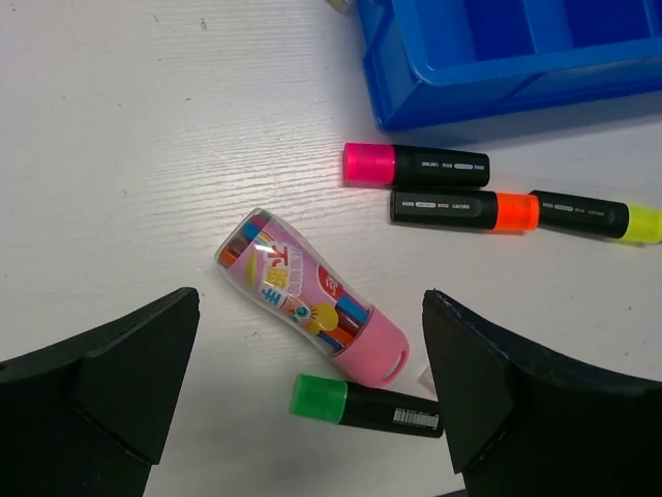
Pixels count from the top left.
Question: Which direction, left or right, aligns the end effector with the blue tray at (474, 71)?
Answer: right

Question: left or right to line up w/ the marker at (612, 220)?
Answer: right

Question: From the tips of the fingers, how far forward along the approach axis is the blue tray?
Answer: 123 mm

Question: Check: the orange cap at (518, 214) lies to the left of the end effector? True or false?
Answer: false

Question: Estimate how much forward motion is left before the fingertips come level with the marker at (612, 220).
Answer: 125 mm

Question: how far in front of the tool tip is the orange cap at (518, 214), along the approach
Answer: 120 mm

